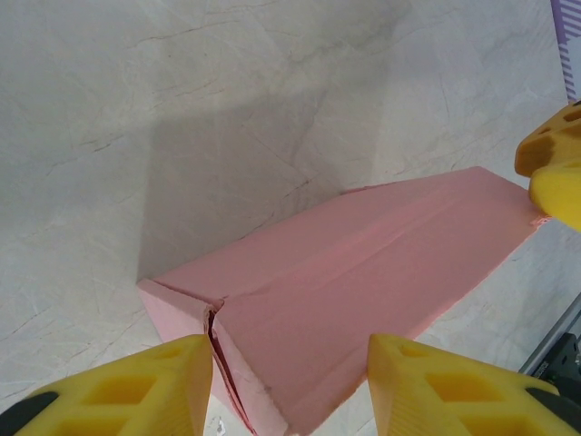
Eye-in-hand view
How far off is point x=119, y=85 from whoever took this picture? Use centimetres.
18.1

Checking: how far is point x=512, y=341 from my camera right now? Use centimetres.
38.9

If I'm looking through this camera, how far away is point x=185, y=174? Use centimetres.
19.8

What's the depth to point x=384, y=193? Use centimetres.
19.1

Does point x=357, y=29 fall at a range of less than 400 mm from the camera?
Yes

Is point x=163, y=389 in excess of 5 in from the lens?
No

